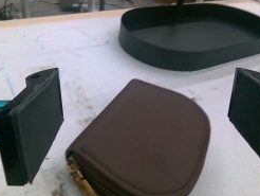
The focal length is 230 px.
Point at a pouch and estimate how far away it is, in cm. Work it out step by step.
Position in the image: (142, 147)
Edges: (101, 112), (187, 194)
Apparent size = √((187 − 101)² + (194 − 112)²) = 119 px
Actual size ≈ 8.3 cm
Depth = focal length × actual size / apparent size = 230 × 8.3 / 119 = 16.0 cm
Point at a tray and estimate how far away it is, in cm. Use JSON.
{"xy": [197, 34], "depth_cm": 41.1}
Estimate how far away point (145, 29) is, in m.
0.40
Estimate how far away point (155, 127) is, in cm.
17.6
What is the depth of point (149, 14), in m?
0.40
